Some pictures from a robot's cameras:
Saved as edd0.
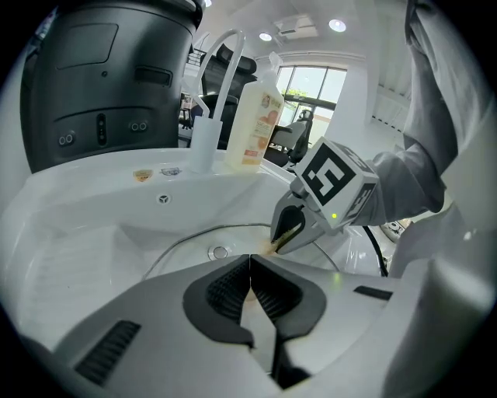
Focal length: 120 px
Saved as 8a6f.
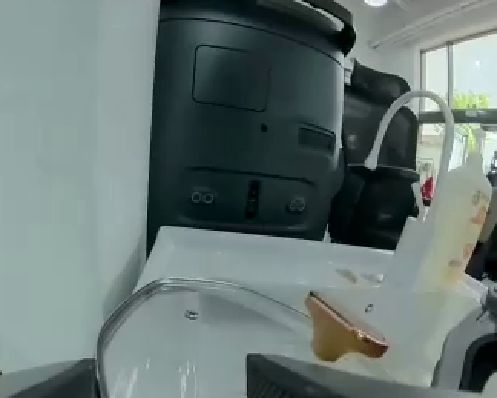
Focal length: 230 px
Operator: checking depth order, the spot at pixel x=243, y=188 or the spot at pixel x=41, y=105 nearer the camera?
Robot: the spot at pixel x=41, y=105
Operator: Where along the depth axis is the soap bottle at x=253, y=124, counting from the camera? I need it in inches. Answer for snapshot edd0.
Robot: roughly 9.6 inches
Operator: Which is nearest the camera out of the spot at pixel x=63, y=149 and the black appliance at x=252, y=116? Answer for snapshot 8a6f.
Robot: the spot at pixel x=63, y=149
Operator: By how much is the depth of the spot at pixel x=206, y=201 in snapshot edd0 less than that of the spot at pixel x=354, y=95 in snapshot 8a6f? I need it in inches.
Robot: 30.7 inches
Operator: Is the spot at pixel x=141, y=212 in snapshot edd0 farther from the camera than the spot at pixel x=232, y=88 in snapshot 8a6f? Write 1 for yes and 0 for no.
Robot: 0
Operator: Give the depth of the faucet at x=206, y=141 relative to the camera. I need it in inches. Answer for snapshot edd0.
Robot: roughly 8.3 inches
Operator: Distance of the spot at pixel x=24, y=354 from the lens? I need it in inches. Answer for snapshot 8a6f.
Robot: roughly 6.3 inches
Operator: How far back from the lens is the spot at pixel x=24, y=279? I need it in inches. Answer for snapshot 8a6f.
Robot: roughly 6.0 inches
